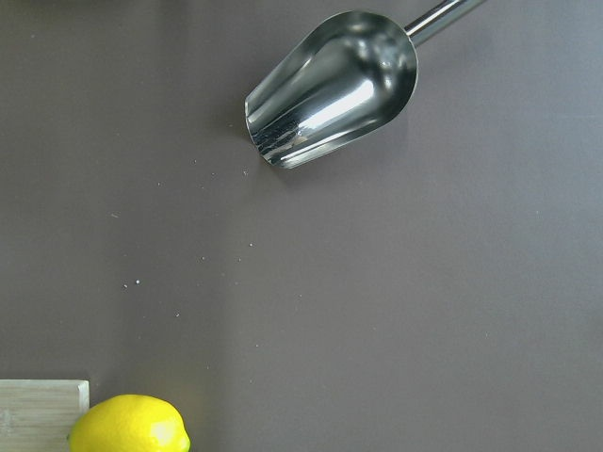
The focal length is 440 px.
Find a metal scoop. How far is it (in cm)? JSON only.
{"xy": [330, 88], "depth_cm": 35.4}
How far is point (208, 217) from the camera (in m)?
0.381
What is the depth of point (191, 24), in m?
0.386
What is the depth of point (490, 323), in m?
0.381
